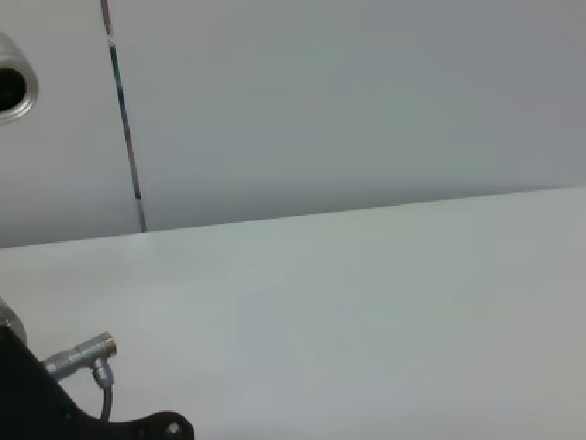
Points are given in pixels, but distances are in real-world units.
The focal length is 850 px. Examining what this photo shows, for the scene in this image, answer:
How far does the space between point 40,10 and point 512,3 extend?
343 millimetres

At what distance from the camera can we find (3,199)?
2.243ft

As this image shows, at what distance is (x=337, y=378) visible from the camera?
55.2 cm

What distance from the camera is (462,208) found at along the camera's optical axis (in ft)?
2.313

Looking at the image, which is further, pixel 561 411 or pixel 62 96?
pixel 62 96

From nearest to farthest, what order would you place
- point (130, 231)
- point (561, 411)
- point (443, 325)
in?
point (561, 411), point (443, 325), point (130, 231)

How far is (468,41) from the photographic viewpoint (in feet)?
2.132

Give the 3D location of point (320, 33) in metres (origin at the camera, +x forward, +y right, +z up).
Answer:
(0.634, 0.021, 0.140)

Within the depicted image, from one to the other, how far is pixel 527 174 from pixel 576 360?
214 mm

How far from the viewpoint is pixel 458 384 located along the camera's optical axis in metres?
0.544

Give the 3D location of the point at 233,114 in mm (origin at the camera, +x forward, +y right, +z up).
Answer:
(667, -47, 82)

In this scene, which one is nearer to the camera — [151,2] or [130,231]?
[151,2]

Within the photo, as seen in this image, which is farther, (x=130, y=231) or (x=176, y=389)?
(x=130, y=231)

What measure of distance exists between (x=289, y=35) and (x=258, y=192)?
14.2 cm

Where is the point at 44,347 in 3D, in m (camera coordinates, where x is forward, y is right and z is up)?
(0.588, -0.167, -0.086)

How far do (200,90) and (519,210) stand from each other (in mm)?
277

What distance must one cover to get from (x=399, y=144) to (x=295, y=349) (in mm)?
211

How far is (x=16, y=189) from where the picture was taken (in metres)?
0.681

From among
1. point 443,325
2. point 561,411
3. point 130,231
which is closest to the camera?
point 561,411

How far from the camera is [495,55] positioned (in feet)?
2.163

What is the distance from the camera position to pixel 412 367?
0.558 m

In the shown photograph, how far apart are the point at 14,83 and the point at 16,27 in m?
0.342

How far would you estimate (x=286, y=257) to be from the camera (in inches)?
25.88
